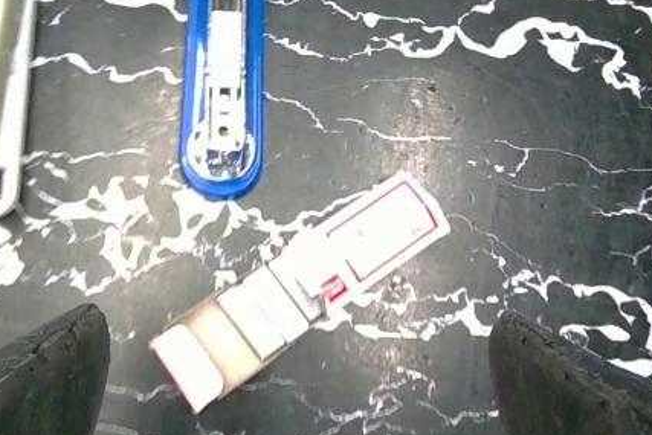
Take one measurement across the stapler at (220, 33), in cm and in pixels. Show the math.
Physical size ≈ 3.4 cm
Endpoints: (187, 32), (263, 35)
Apparent size = sqrt((263 - 187)^2 + (35 - 32)^2) = 76 px
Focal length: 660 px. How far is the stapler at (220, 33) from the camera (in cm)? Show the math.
Distance = focal length * physical size / apparent size = 660 * 3.4 / 76 = 29.5 cm
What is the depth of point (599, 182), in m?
0.322
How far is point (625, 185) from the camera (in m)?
0.324
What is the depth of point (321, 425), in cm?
29.3
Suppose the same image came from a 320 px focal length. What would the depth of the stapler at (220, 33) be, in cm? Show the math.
Distance = focal length * physical size / apparent size = 320 * 3.4 / 76 = 14.3 cm
